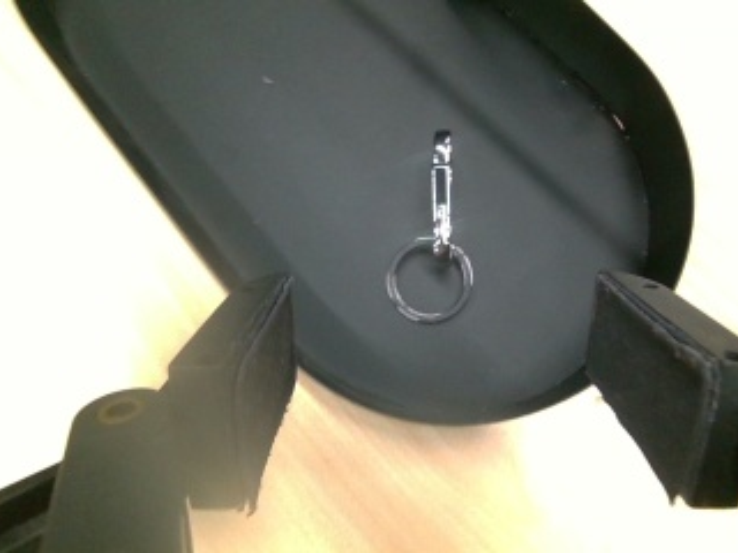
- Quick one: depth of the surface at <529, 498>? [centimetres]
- Around 16.3 cm
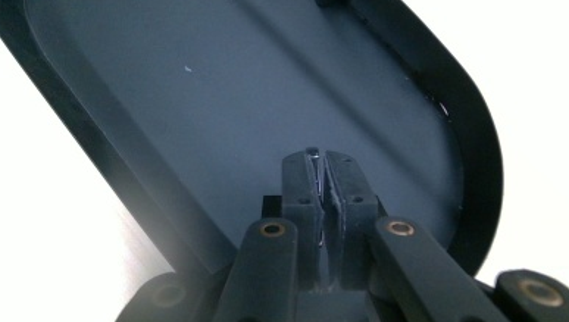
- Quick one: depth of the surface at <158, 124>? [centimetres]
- Around 17.0 cm
